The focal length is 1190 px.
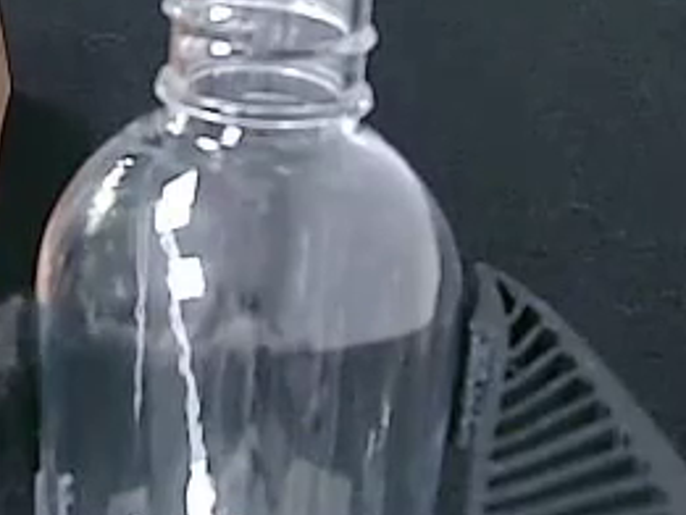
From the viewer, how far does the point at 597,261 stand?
13.05 inches

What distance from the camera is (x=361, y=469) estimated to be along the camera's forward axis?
0.405ft

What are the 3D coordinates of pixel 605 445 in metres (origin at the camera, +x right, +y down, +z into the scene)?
(0.023, 0.016, 0.110)

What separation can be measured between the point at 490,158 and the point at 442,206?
0.080 ft

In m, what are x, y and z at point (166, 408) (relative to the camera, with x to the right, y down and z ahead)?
(-0.017, 0.015, 0.118)

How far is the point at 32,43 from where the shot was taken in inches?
14.79

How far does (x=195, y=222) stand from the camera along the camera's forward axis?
0.117 meters

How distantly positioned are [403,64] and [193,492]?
0.889 ft

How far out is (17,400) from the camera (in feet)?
0.401

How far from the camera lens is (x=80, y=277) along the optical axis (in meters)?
0.120

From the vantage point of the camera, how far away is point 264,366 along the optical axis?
11.7 centimetres

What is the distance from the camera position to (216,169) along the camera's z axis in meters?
0.118

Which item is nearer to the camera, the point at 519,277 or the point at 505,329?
the point at 505,329

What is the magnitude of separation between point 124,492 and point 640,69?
0.961 feet

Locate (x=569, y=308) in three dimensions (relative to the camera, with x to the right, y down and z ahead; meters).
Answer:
(0.058, 0.013, 0.321)

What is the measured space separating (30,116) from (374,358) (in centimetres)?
26.0

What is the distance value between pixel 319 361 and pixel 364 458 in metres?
0.012

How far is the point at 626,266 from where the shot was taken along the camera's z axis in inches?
13.02
